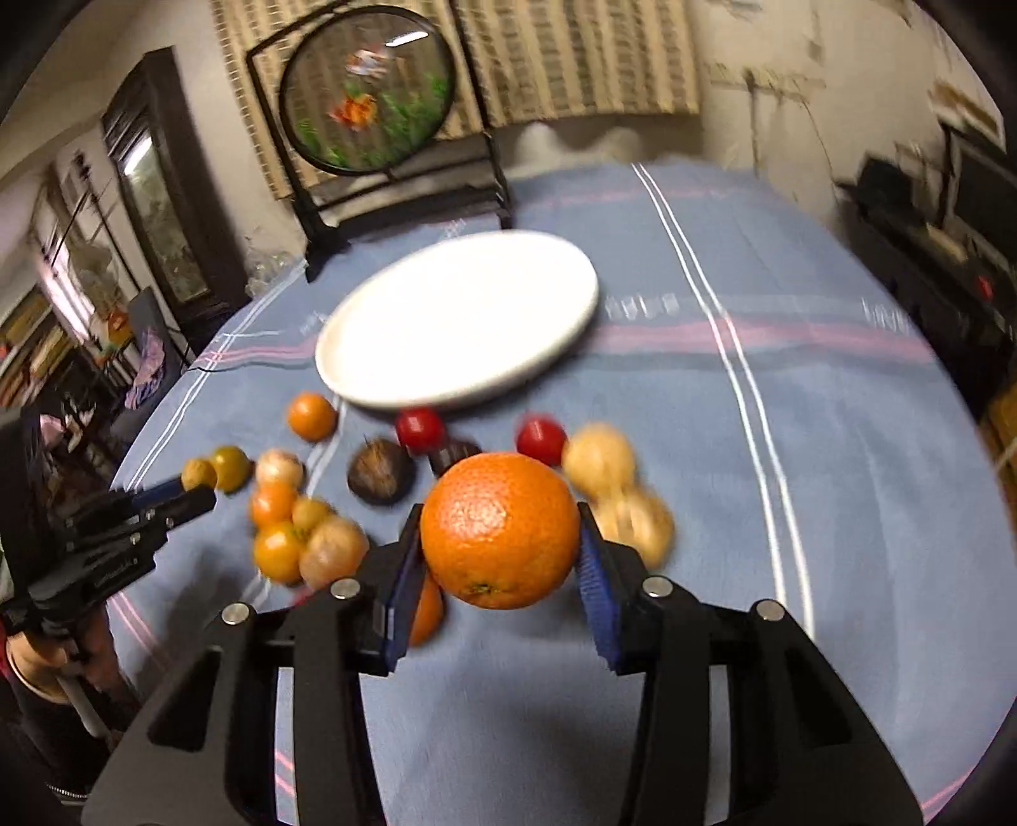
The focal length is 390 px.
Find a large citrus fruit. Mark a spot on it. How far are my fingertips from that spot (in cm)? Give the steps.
Where the fingertips would meet: at (506, 522), depth ~ 12.9 cm
Large citrus fruit: at (501, 531), depth ~ 9.1 cm
Forward = object depth - fingertip depth = 9.1 - 12.9 = -3.8 cm
Right of the fingertips ~ -0.2 cm
Down from the fingertips ~ -0.9 cm
Total distance = sqrt(forward**2 + right**2 + down**2) = sqrt((-3.8)**2 + (-0.2)**2 + (-0.9)**2) = 3.9 cm
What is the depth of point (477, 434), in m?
0.257
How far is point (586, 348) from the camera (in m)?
0.286
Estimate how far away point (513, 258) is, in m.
0.388
